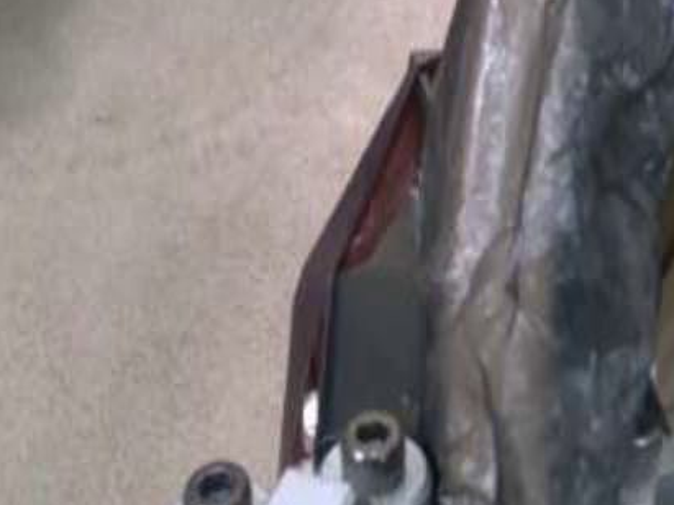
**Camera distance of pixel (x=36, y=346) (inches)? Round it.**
19 inches

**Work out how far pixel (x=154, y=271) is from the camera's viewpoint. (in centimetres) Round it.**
50 centimetres

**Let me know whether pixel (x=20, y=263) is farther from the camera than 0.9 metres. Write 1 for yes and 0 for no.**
0

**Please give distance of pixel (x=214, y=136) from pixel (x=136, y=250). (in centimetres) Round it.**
9 centimetres

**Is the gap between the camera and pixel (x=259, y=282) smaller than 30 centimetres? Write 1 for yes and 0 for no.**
0

